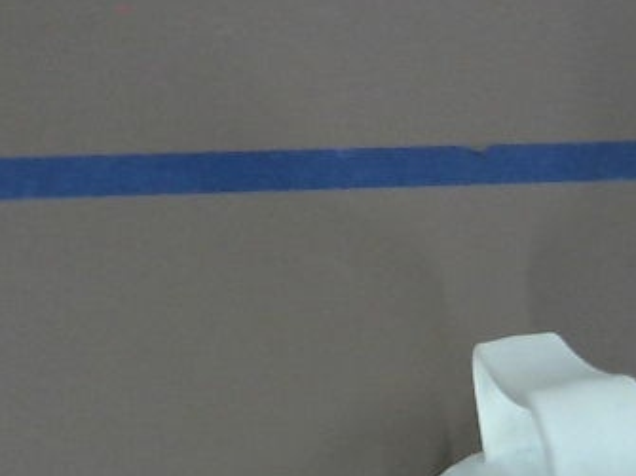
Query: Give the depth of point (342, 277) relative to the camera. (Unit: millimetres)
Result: 220 millimetres.
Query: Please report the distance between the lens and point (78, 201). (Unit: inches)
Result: 8.4 inches.
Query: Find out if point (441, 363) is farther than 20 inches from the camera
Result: No.
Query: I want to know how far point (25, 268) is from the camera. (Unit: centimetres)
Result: 21.3 centimetres.
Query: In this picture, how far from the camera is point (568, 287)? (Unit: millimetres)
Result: 225 millimetres.
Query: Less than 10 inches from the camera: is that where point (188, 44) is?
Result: Yes.
